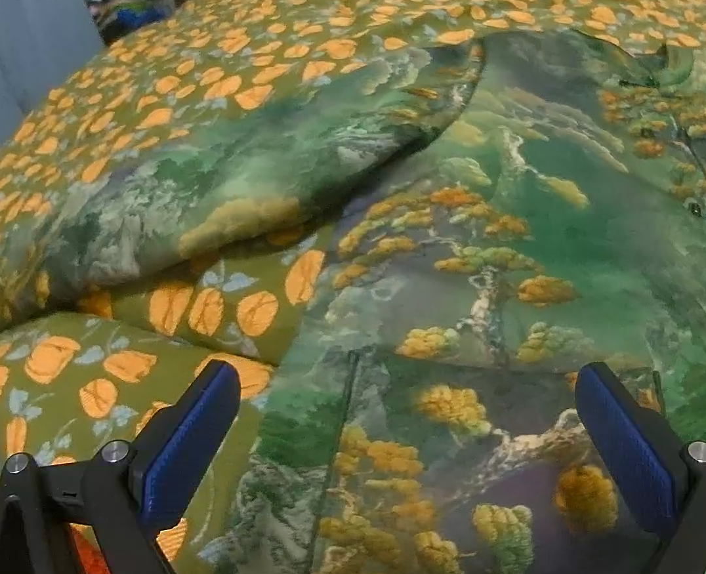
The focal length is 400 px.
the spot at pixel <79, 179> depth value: 0.381m
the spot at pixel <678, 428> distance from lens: 0.120m
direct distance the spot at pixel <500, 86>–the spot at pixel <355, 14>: 0.391m
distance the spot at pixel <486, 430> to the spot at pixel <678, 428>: 0.086m
